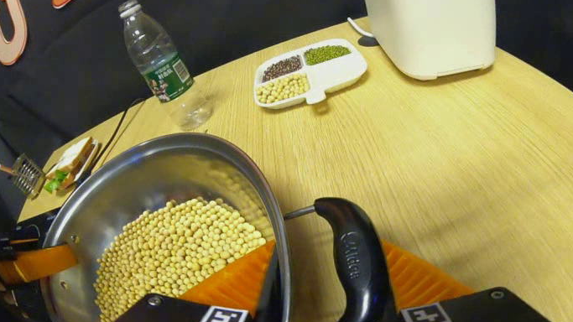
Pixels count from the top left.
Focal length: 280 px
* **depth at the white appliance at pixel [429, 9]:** 0.179 meters.
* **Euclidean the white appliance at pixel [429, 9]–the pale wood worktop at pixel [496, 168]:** 0.168 meters.
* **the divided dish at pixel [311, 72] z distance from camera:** 0.323 meters.
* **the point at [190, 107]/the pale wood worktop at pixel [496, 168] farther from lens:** The point at [190, 107].
